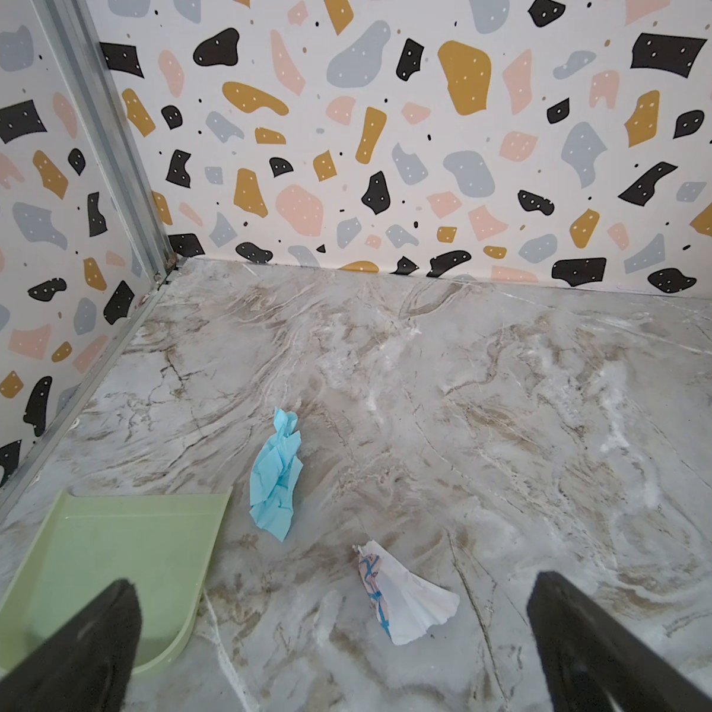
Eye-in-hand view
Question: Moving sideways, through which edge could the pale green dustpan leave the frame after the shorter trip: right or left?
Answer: left

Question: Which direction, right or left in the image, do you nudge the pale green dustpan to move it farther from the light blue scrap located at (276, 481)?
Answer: left

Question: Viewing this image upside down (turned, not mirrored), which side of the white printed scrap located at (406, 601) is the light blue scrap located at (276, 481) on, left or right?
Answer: right

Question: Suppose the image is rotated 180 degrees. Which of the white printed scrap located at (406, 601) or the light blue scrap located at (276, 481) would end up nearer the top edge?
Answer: the white printed scrap

